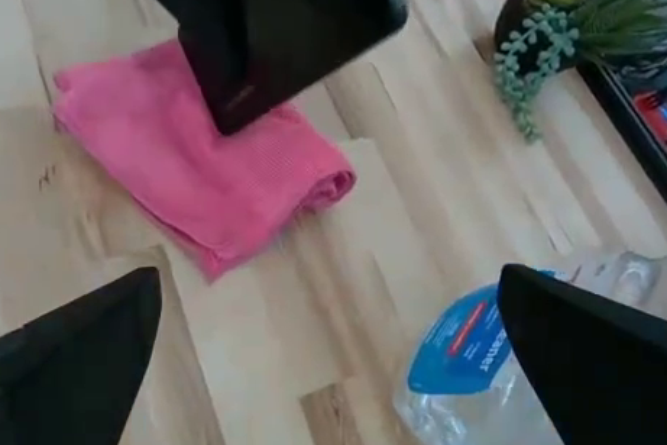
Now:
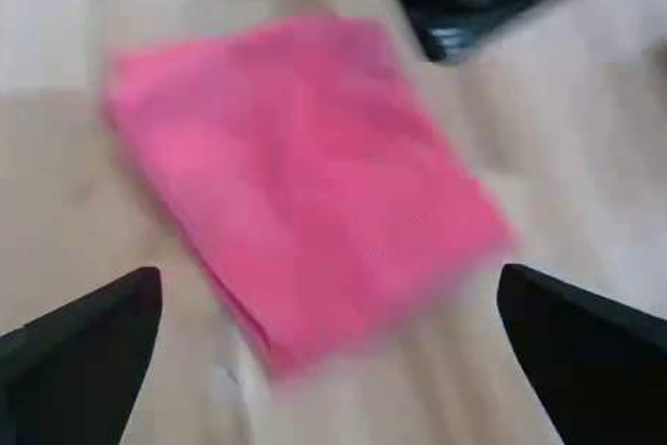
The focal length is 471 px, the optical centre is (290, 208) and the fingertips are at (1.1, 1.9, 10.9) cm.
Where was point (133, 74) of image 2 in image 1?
[73, 86]
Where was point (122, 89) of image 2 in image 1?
[66, 101]
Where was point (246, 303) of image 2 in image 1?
[180, 232]
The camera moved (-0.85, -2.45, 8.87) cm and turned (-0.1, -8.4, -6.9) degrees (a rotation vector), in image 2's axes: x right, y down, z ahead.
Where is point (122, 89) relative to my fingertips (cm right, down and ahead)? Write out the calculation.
Match in image 1: (66, 101)
Lens distortion: small
With the camera's turn undone = (66, 101) rotated by (0.1, 8.4, 6.9) degrees = (159, 85)
Parallax in x = 159 - 122 = 37 px
Pixels from centre = 159 - 290 = -131 px
Depth = (focal length · move right - pixels from centre · move ahead) / parallax = (471 · (-0.85) - (-131) · 8.87) / 37 = (-400.35 - (-1161.97)) / 37 = 761.62 / 37 = 20.6 cm
Right of the camera = (x - centre x) · depth / focal length = (122 - 290) · 20.6 / 471 = -7.3 cm
Down from the camera = (y - centre y) · depth / focal length = (89 - 208) · 20.6 / 471 = -5.2 cm
From the fingertips = (right, down, depth) - fingertips = (-7.3, -5.2, 20.6) - (1.1, 1.9, 10.9) = (-8.4, -7.1, 9.7) cm
Would closing now pinch that exact spot? no
